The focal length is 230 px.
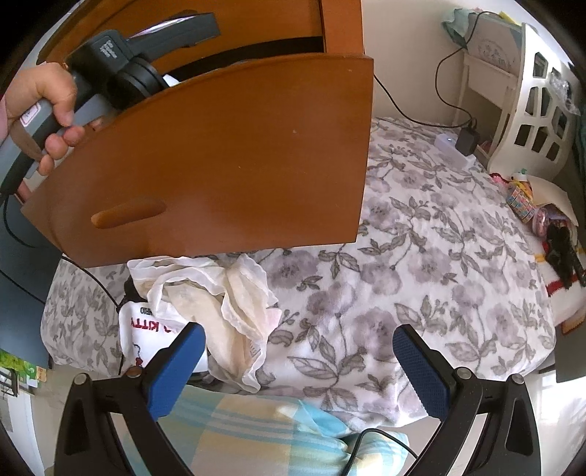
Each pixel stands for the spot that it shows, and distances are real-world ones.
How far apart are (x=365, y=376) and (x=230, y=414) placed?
16.0cm

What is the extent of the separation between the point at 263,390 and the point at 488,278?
372mm

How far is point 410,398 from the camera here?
20.5 cm

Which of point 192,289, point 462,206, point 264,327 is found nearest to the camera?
point 192,289

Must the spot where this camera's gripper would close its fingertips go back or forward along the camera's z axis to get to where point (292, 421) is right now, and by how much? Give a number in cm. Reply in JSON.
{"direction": "forward", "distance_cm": 2.6}

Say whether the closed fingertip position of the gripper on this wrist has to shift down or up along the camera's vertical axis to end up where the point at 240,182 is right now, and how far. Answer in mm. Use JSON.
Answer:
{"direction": "up", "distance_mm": 83}

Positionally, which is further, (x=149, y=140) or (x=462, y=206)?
(x=462, y=206)

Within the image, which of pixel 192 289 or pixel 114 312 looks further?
pixel 114 312

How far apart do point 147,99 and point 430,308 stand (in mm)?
355

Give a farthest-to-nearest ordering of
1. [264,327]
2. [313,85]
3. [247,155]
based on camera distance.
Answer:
1. [264,327]
2. [247,155]
3. [313,85]

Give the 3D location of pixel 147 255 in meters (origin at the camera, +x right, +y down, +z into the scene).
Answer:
(-0.156, -0.003, 0.198)

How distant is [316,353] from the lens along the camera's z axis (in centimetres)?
25.4

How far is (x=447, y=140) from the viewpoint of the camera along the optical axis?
1.388ft

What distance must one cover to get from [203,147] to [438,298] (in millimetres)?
322

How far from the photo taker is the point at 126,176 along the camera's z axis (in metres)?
0.114

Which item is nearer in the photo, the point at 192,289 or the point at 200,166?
the point at 200,166

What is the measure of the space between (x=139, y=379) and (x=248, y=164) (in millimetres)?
120

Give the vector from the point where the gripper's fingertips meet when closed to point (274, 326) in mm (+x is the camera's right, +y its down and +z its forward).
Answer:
(-29, 49, 141)

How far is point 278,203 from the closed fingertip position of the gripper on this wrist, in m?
0.076

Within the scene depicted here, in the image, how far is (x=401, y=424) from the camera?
18.9cm

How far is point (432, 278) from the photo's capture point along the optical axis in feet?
0.932

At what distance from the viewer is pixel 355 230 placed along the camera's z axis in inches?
6.90

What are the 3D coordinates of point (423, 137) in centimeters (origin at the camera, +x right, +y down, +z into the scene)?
(34.6, -32.8, 47.7)

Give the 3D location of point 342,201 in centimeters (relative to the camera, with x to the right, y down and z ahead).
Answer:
(3.1, -3.8, 14.6)

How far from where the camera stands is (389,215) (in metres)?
0.350

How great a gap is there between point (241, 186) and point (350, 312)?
0.694ft

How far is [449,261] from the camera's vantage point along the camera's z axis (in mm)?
293
